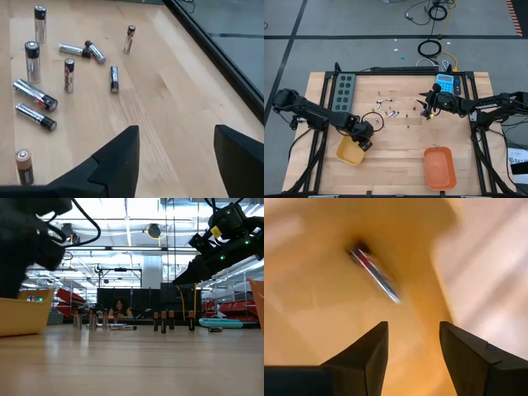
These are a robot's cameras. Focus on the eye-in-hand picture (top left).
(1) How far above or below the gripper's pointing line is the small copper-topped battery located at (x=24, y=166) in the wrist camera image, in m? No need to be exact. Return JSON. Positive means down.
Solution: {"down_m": 0.06}
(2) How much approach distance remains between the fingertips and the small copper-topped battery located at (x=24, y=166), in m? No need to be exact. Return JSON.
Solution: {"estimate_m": 0.05}
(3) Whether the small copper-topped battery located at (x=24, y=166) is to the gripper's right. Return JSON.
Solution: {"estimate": false}
